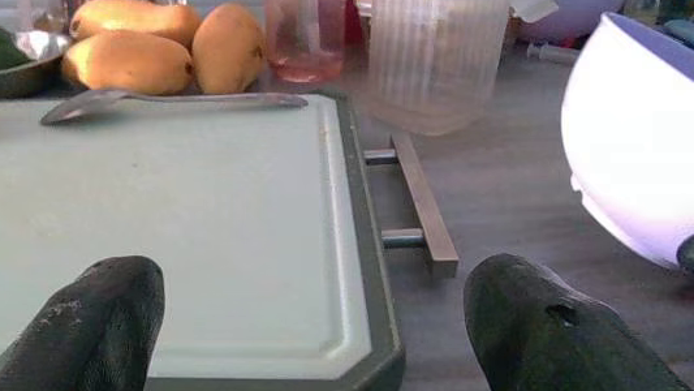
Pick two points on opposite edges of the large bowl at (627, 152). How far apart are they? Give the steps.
Actual span ≈ 9.2 cm
Opposite edges: (627, 18), (627, 245)
Apparent span = 245 − 18 = 227 px
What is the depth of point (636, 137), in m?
0.183
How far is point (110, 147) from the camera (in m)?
0.319
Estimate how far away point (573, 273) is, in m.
0.228
